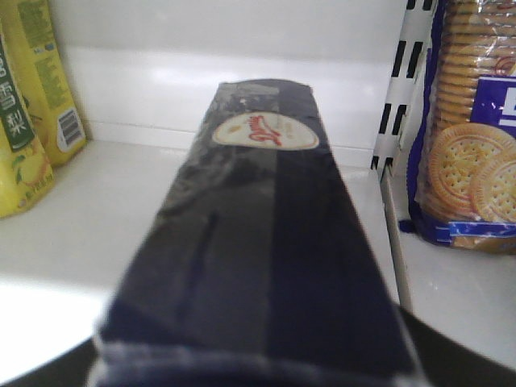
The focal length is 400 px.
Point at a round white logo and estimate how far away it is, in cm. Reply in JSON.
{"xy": [264, 130], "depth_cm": 11.8}
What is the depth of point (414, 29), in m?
0.292
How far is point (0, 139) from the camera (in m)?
0.260
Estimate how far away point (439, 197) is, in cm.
25.5
